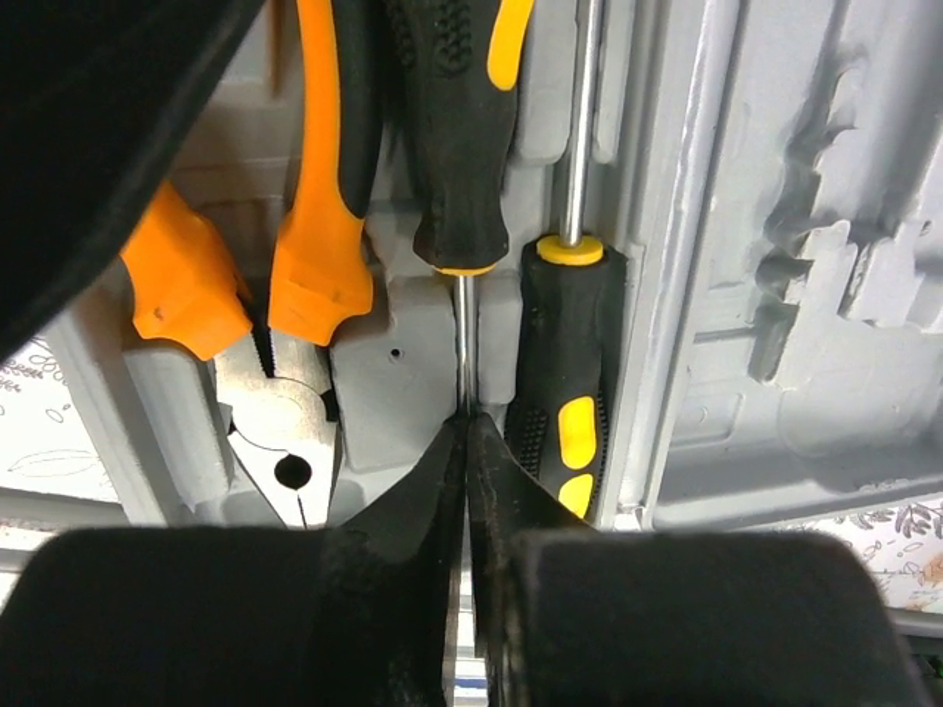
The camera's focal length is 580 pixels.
finger-to-screwdriver at [554, 427] gap - 25 mm.
the pliers offset left or right of the jaws - 50 mm left.
